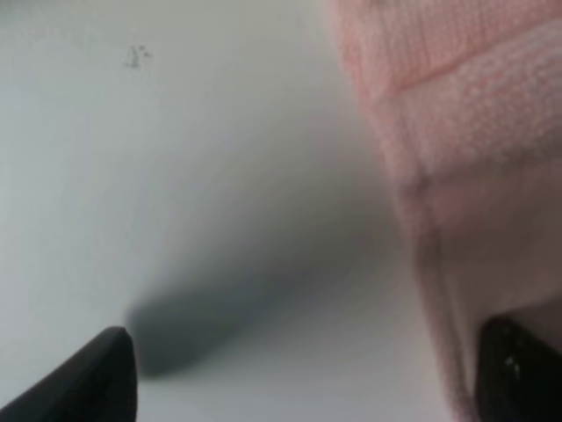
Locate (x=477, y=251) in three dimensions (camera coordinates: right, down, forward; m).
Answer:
(0.041, 0.008, 0.114)

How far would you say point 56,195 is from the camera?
0.112 meters

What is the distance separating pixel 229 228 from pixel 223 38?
39 millimetres

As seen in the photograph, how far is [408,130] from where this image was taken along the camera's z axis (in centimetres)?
10.8

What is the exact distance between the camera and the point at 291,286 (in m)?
0.121

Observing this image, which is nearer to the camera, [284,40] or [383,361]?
[284,40]

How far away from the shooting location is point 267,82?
0.104m

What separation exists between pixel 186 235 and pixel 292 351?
38mm

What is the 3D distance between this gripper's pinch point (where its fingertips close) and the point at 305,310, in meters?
0.008

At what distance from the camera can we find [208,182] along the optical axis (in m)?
0.112

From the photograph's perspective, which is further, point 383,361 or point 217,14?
point 383,361

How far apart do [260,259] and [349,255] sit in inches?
0.78

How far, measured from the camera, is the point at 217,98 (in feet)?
0.345

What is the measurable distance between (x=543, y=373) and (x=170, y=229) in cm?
7.7

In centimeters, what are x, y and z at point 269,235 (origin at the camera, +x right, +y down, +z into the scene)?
(-0.4, 0.5, 11.7)

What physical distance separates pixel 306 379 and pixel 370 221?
0.044 m

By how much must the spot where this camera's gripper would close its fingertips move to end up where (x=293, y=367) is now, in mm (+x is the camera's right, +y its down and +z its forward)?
(-2, 7, 6)

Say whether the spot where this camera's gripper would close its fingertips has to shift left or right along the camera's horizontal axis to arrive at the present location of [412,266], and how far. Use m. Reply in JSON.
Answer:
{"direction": "right", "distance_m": 0.025}

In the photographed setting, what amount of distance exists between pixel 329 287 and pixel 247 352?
0.085 ft

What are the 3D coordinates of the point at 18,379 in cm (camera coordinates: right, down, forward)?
(-6.4, 4.0, 12.9)

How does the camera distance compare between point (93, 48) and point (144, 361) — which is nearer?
point (93, 48)

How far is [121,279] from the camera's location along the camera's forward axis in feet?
0.394

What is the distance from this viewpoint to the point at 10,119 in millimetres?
105

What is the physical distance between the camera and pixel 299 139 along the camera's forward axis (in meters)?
0.109
